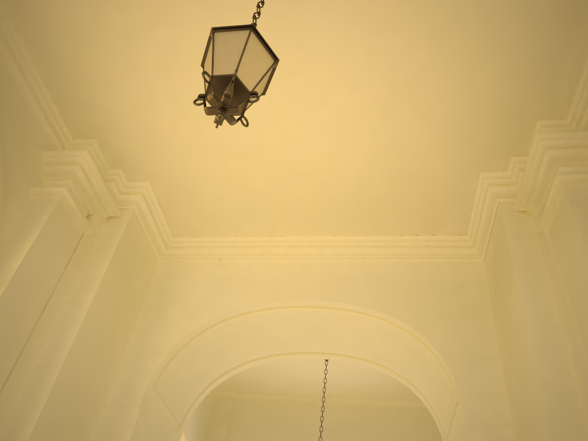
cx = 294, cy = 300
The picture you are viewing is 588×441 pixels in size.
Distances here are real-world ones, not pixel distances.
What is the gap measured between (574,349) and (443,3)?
3.25 meters

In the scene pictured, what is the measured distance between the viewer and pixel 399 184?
6.07 meters

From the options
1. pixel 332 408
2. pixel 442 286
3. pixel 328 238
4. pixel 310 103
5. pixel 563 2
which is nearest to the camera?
pixel 563 2

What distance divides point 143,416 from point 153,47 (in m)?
3.97

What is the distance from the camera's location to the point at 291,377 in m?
10.0

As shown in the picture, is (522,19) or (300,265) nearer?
(522,19)

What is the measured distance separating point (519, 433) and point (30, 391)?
187 inches

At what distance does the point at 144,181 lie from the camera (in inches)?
255

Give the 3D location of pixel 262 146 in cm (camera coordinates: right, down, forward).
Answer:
(-37, -180, 586)

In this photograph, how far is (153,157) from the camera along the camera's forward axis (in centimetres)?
616

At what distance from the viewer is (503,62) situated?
4.83m

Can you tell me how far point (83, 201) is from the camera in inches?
235

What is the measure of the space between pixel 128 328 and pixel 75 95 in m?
2.78

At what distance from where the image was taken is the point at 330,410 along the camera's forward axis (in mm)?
10386

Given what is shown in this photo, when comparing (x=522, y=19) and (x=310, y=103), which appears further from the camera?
(x=310, y=103)

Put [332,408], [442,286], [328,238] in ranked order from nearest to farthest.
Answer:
1. [442,286]
2. [328,238]
3. [332,408]

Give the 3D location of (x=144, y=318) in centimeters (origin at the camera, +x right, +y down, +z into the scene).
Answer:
(-197, 23, 661)

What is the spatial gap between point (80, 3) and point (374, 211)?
12.7 ft

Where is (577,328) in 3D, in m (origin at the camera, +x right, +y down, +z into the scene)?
(2.45, 0.24, 4.33)

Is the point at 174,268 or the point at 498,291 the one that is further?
the point at 174,268

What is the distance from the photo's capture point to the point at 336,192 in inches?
247

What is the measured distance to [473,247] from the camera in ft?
21.6

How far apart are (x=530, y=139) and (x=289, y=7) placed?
2876mm
